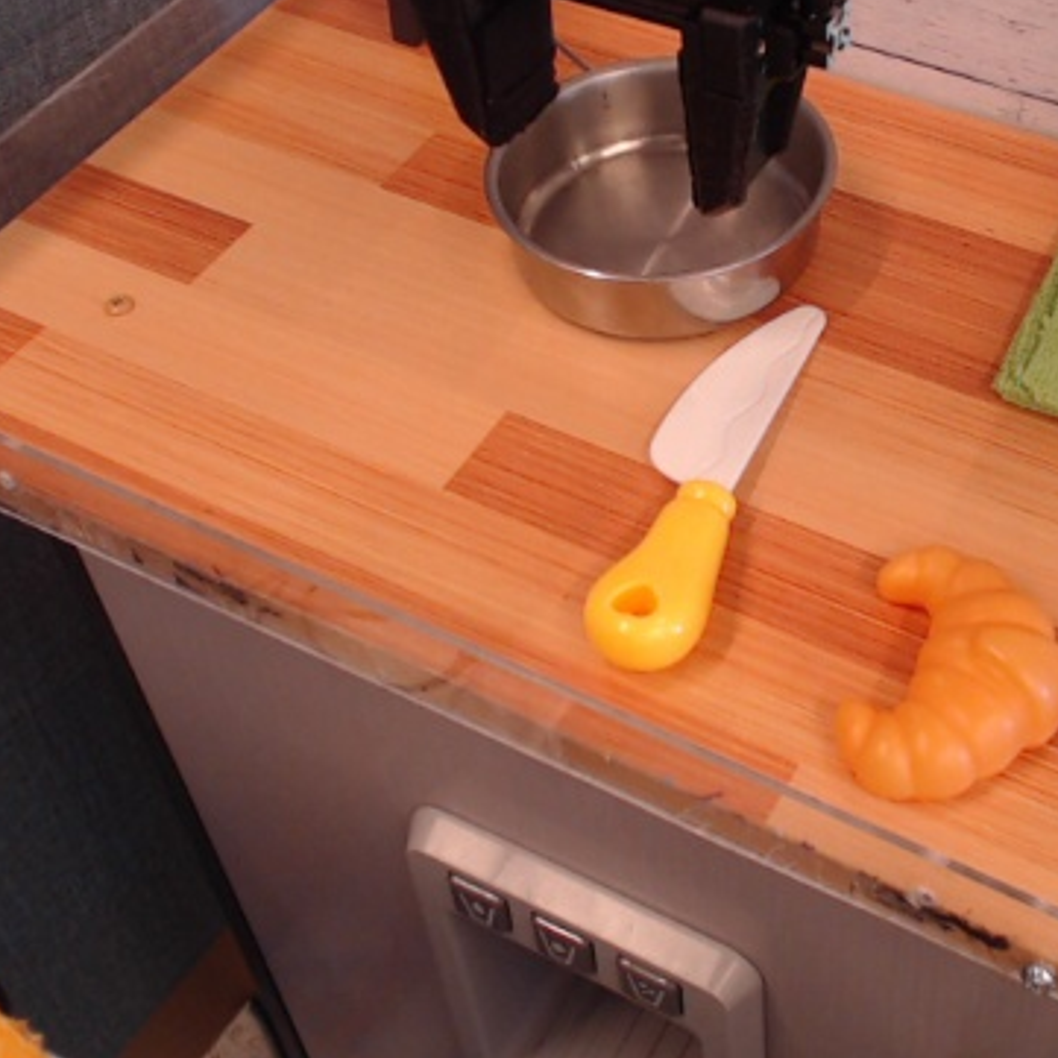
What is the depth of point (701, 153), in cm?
34.6
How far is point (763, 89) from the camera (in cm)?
33.3
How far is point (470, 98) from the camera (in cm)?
36.9
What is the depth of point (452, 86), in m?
0.369
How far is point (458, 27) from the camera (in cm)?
35.5
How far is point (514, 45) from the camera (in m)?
0.372
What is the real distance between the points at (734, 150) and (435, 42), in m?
0.069
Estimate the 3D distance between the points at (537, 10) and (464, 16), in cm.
2.7
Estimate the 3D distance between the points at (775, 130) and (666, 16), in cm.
3.8
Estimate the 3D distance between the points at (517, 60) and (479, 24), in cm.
1.8
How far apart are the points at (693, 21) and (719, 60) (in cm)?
0.8
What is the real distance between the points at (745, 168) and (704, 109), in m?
0.016
